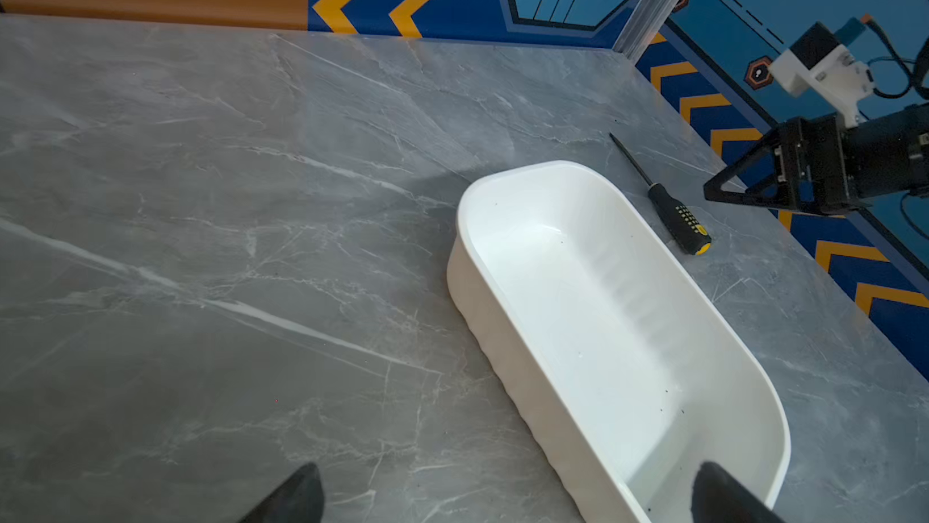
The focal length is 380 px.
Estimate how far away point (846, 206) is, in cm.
31.0
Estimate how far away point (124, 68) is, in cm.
26.1
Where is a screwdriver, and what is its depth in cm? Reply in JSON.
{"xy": [689, 232], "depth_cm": 43.6}
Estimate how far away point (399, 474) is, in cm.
20.2
